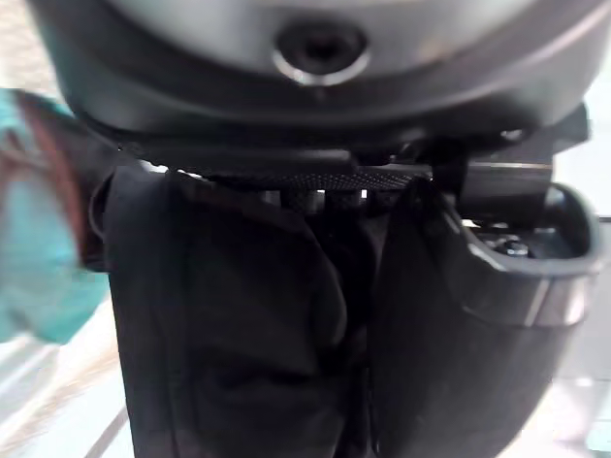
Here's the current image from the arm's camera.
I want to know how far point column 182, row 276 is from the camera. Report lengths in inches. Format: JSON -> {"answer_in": 2.9}
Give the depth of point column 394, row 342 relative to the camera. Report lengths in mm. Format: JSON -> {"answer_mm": 66}
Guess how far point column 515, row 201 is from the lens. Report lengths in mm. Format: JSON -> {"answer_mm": 54}
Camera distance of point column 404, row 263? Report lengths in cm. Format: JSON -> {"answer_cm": 6.3}
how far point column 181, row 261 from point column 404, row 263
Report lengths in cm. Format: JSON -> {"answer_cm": 5.5}
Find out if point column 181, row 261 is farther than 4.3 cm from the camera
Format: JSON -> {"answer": true}
